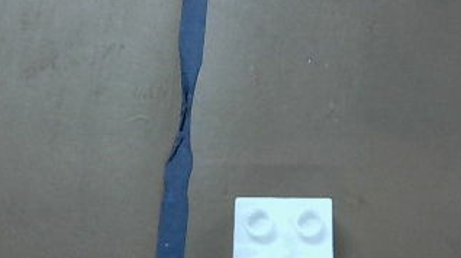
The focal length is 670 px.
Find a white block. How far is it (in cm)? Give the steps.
Position in the image: (283, 236)
Edges: (234, 251), (332, 251)
Apparent span = 332 - 234 = 98 px
True span ~ 3.1 cm
Depth = focal length * true span / apparent span = 670 * 3.1 / 98 = 21.2 cm
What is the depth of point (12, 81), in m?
0.26
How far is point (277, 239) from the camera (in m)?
0.21
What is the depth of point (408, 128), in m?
0.25
